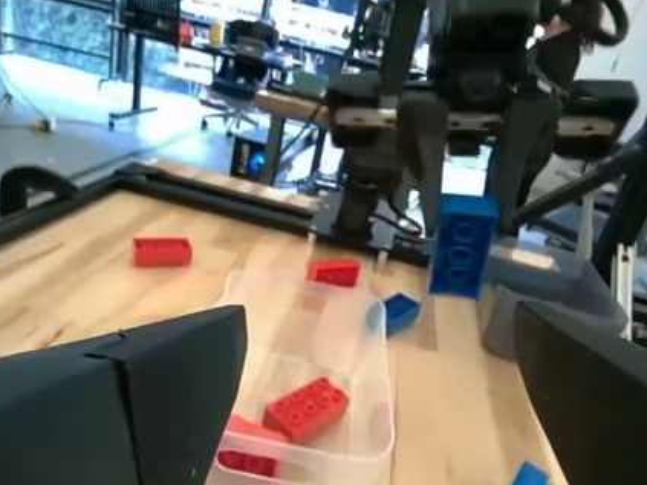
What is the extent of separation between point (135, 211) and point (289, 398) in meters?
0.437

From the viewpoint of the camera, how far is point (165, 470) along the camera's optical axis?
6.9 centimetres

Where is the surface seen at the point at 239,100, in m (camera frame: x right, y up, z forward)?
(-0.631, 1.068, 3.721)

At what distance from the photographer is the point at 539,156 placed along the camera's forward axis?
28.7cm

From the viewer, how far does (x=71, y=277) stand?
0.527 m

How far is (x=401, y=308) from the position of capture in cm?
56.6

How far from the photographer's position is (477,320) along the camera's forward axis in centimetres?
62.0

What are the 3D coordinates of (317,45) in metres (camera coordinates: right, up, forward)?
(-0.051, 1.631, 4.077)

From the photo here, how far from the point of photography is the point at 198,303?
530mm

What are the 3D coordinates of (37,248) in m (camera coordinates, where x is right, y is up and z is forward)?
(-0.324, -0.007, 0.565)

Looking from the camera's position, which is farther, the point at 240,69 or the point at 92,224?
the point at 240,69

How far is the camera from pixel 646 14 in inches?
138.91

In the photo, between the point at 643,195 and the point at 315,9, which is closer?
the point at 643,195

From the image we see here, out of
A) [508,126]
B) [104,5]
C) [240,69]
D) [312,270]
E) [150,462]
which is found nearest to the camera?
[150,462]

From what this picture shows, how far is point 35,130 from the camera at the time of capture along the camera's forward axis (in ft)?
11.775

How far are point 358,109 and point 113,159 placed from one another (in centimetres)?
340.3

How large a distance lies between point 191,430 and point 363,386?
38.1 centimetres

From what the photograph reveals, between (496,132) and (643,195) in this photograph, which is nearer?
(496,132)

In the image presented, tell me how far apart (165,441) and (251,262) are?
577 mm

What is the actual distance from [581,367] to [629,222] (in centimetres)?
70.0

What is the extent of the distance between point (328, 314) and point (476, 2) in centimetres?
37.6

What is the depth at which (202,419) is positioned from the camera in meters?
0.082

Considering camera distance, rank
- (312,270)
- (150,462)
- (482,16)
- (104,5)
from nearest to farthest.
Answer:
(150,462) < (482,16) < (312,270) < (104,5)
